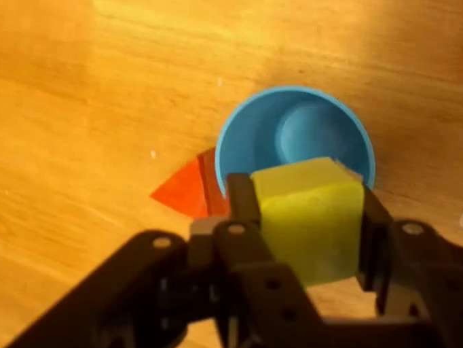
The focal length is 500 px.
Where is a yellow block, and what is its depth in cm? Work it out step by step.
Pixel: (311, 230)
Edge pixels: (303, 161), (325, 283)
Size in the image = √((325 − 303)² + (283 − 161)²) = 124 px
Physical size ≈ 3.9 cm
Depth = focal length × physical size ÷ size in the image = 500 × 3.9 ÷ 124 = 15.7 cm
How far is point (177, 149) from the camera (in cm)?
36.6
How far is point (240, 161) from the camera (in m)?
0.27
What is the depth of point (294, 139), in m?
0.30
